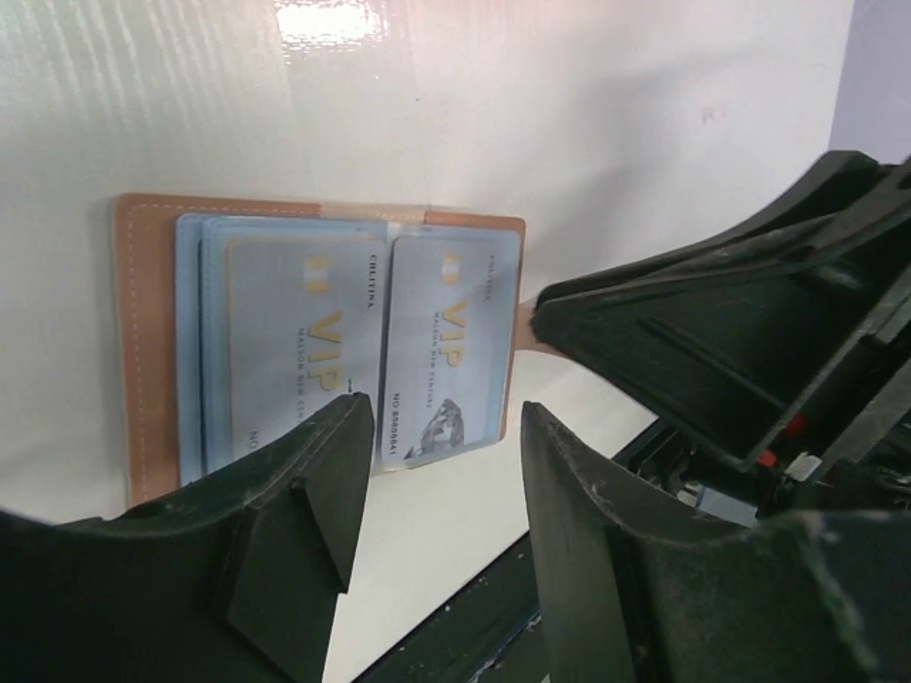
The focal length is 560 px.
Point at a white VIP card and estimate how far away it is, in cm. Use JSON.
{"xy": [453, 283], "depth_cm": 22.3}
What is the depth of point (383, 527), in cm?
23.6
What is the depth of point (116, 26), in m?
0.130
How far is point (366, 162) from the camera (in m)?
0.186
